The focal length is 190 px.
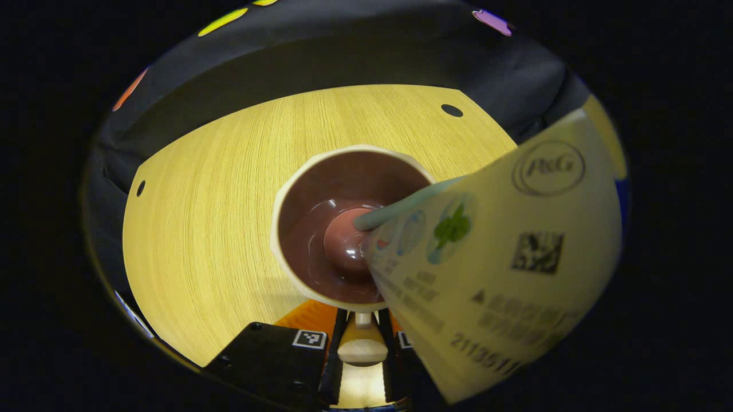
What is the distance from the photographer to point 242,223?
9.89 inches

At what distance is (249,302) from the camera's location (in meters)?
0.18

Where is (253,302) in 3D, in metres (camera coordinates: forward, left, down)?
(0.185, 0.149, 0.142)

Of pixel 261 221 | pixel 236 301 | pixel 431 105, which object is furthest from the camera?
pixel 431 105

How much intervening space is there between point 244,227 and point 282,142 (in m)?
0.19

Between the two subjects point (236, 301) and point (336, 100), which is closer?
point (236, 301)

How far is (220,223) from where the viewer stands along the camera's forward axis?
0.25 metres

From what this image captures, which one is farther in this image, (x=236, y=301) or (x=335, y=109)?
(x=335, y=109)

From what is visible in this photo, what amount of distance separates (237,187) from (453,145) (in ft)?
1.46

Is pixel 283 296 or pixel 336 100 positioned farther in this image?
pixel 336 100

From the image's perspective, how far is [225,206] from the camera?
266mm

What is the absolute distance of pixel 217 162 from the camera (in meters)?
0.29

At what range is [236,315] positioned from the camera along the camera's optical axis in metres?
0.17

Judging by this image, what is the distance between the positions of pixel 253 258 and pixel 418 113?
44.2 cm

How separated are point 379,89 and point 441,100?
0.519 ft

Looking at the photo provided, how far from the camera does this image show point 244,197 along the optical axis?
275mm

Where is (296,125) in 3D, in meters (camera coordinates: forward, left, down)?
(0.308, 0.133, -0.191)

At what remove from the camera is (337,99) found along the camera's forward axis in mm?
323

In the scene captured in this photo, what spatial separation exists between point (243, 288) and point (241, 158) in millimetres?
273

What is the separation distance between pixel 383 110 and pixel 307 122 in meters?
0.16

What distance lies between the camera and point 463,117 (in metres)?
0.35

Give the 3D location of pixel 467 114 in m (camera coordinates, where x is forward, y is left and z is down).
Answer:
(0.352, -0.263, -0.278)

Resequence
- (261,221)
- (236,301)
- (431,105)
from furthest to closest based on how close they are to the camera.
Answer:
(431,105), (261,221), (236,301)
